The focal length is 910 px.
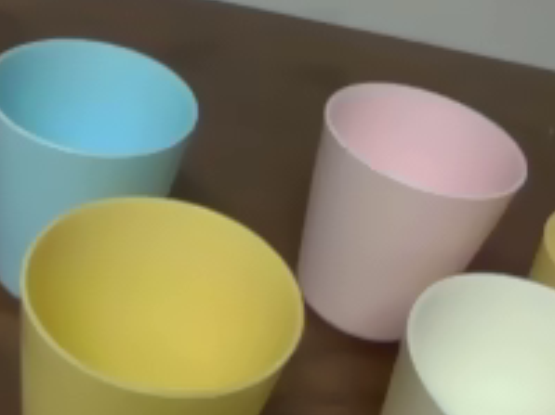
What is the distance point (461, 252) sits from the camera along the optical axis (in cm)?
34.2

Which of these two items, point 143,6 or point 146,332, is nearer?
point 146,332

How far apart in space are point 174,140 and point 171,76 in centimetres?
4.4

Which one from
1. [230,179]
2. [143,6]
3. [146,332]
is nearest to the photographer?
[146,332]

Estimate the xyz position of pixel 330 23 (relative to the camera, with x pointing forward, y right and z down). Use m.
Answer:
(0.615, 0.035, -0.125)

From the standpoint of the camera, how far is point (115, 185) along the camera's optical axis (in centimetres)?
29.4

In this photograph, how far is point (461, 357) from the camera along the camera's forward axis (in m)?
0.293

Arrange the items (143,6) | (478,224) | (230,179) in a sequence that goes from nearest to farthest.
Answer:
(478,224), (230,179), (143,6)

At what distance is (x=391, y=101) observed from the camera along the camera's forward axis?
36.9 centimetres

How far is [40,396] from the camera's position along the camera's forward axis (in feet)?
0.763

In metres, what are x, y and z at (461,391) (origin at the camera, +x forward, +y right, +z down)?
(0.300, 0.056, 0.057)

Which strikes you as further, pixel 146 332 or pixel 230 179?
pixel 230 179

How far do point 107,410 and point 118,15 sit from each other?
377 mm

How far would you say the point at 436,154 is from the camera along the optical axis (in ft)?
1.235

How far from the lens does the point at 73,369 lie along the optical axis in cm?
21.3

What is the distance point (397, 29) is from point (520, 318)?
0.366 m

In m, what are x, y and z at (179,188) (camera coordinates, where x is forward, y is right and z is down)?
(0.423, -0.046, -0.009)

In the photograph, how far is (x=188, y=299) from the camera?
0.924 feet

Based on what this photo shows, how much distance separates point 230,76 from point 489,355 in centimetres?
27.4

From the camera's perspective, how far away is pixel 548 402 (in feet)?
0.971

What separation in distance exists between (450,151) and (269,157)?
0.381 feet

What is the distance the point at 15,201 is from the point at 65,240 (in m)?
0.062

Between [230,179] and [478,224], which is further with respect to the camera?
[230,179]
